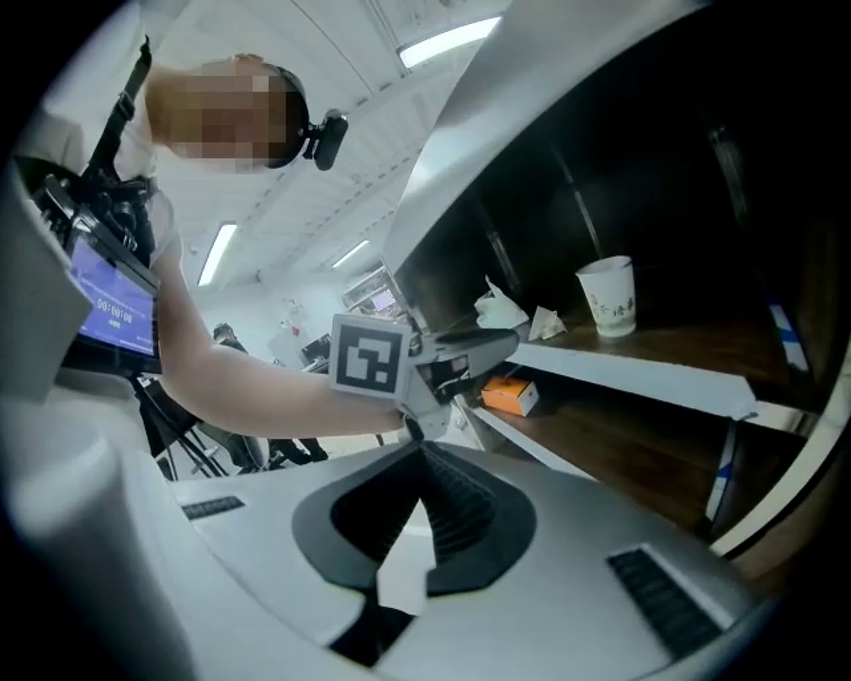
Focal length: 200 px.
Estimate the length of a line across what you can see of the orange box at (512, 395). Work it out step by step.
True size: about 16.9 cm
Edge pixels: (483, 388), (536, 402)
Size in pixels = sqrt((536 - 483)^2 + (402 - 388)^2) = 55 px
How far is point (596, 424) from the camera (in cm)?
35.4
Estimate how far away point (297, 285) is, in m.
3.569
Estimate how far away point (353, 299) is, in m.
3.962
